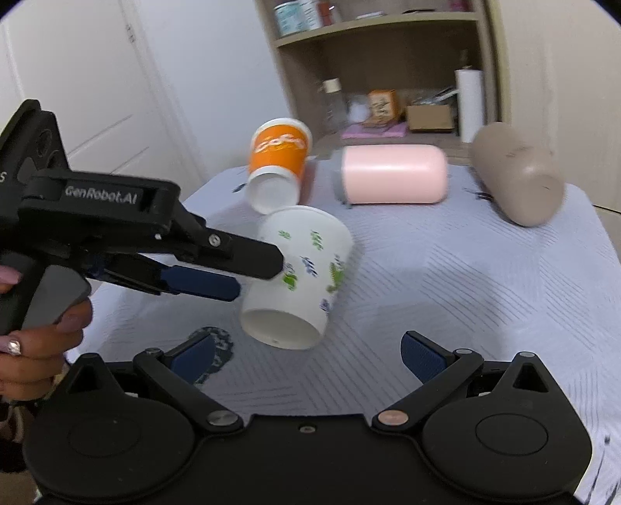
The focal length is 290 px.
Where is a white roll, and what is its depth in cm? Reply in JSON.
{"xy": [469, 79], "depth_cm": 46.1}
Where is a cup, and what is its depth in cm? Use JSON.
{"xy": [285, 311], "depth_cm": 15.4}
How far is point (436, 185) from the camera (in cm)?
24.9
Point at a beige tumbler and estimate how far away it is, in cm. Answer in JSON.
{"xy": [522, 178], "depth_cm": 18.5}
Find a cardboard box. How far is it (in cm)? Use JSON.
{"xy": [423, 118], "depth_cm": 62.0}
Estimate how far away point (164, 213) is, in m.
0.09
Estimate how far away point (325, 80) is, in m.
0.75
